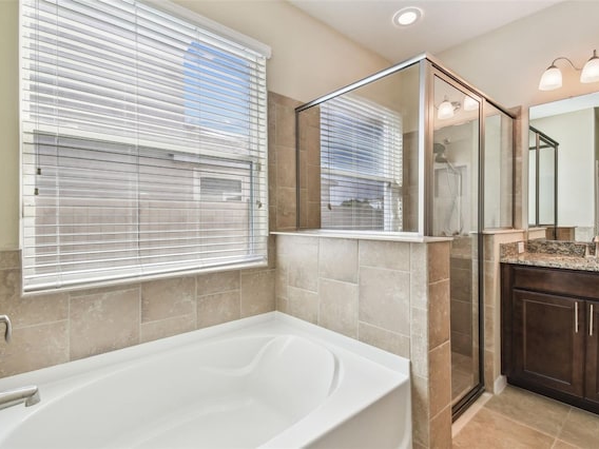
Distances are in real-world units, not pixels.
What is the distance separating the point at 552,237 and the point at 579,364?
913 millimetres

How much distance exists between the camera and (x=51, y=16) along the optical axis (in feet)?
4.23

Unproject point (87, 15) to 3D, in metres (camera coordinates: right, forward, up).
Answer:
(-0.98, 1.37, 0.96)

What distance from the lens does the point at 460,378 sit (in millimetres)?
1923

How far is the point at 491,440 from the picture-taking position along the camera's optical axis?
1.66 meters

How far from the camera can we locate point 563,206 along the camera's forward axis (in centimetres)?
226

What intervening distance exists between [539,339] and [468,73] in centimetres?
215

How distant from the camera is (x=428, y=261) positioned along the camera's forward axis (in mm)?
1339

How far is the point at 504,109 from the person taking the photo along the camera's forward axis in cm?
230

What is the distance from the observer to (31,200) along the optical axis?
49.5 inches

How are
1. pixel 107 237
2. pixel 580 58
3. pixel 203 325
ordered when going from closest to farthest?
pixel 107 237, pixel 203 325, pixel 580 58

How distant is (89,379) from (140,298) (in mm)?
393

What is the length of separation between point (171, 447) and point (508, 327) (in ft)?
7.10

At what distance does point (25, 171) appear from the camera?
1.25 m

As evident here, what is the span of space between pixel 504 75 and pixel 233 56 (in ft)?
7.00

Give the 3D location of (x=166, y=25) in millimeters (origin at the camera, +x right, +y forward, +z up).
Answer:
(-707, 1587, 1051)

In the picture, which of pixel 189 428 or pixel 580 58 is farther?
pixel 580 58

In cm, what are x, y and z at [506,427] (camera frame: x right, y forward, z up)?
(117, 175, -115)

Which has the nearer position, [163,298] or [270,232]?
[163,298]

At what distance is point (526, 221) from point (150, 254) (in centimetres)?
267

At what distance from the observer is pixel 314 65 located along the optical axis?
234 centimetres

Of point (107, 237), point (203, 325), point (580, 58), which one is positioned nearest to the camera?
point (107, 237)

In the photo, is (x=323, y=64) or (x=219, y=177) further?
(x=323, y=64)
